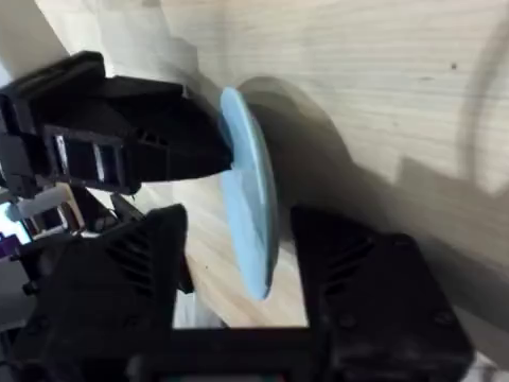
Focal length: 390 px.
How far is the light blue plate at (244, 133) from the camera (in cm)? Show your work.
Actual size: about 10.0 cm
Opposite edges: (233, 89), (265, 297)
Size in pixels = sqrt((265 - 233)^2 + (297 - 89)^2) = 210 px
Distance from the camera = focal length * actual size / size in pixels = 390 * 10.0 / 210 = 18.6 cm
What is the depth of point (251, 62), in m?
0.204
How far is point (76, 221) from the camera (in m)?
1.542
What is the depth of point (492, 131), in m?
0.123
